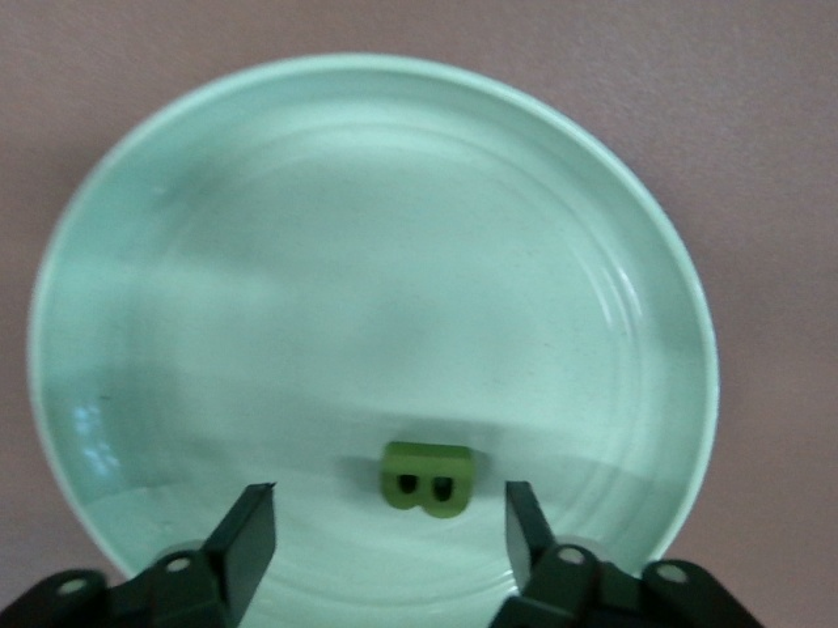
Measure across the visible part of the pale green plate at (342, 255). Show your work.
Physical size: about 18.9 cm
Edges: (30, 341), (712, 341)
Apparent size = 712 - 30 = 682 px
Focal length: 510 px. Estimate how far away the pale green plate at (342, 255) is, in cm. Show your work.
Distance from the camera = focal length * physical size / apparent size = 510 * 18.9 / 682 = 14.1 cm
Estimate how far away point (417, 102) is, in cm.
13.0
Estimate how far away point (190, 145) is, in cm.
13.4
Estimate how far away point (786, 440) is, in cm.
16.8
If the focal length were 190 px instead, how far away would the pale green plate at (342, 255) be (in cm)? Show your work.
Distance from the camera = focal length * physical size / apparent size = 190 * 18.9 / 682 = 5.3 cm
